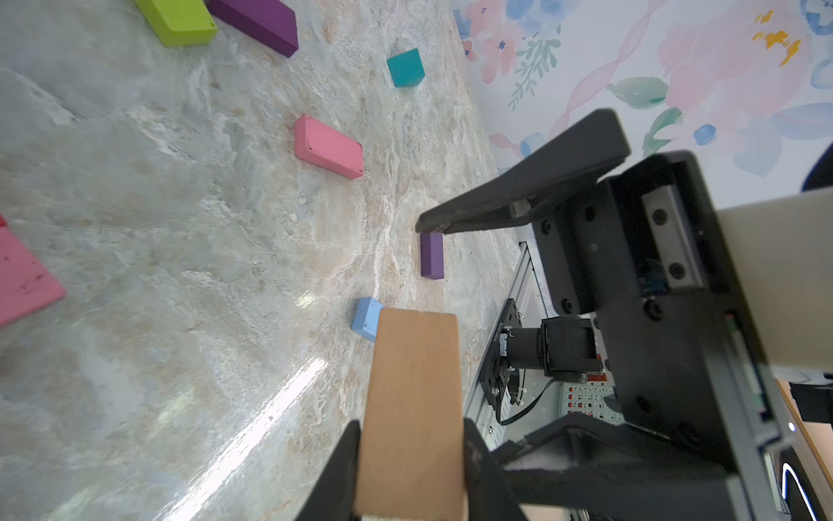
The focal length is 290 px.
distance camera to the black motor plate at (x=500, y=335) ... 48.9 centimetres
the black motor plate at (x=500, y=335) left or right of hand ... right
